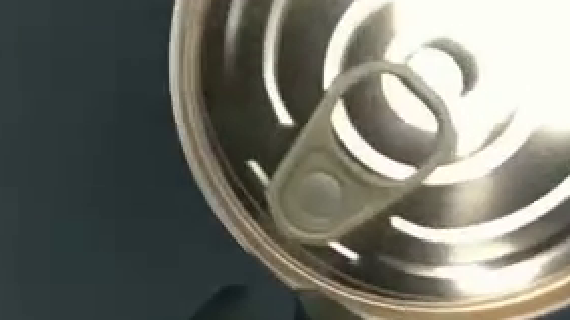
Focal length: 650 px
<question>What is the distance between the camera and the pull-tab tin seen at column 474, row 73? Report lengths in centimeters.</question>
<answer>about 13.7 centimeters</answer>
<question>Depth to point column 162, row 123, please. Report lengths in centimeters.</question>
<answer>about 15.1 centimeters</answer>
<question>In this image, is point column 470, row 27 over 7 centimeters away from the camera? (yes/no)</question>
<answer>yes</answer>
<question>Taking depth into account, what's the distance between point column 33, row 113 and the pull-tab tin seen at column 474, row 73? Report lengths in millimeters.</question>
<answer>about 99 millimeters</answer>
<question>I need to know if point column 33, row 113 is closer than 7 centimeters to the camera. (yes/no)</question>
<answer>no</answer>
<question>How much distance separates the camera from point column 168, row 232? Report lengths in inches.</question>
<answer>about 6.1 inches</answer>
